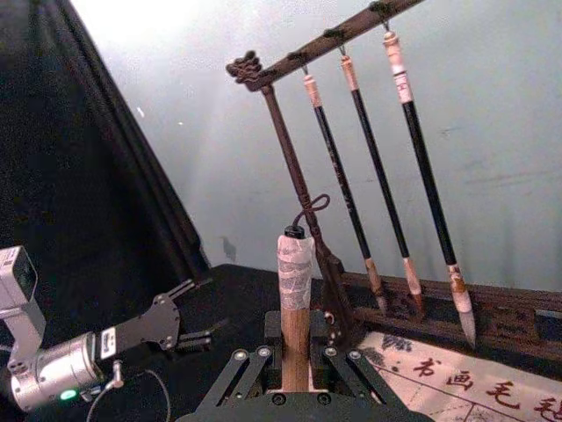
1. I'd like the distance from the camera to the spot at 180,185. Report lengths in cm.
It's about 93.2 centimeters away.
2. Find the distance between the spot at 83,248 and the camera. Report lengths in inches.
I'd estimate 34.4 inches.
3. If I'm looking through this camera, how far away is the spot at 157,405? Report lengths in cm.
The camera is 48.0 centimeters from the spot at 157,405.
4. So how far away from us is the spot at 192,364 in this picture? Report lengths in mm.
About 543 millimeters.
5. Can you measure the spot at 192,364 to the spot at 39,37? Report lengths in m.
Just about 0.876 meters.
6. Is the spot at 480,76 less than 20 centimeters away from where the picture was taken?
No.
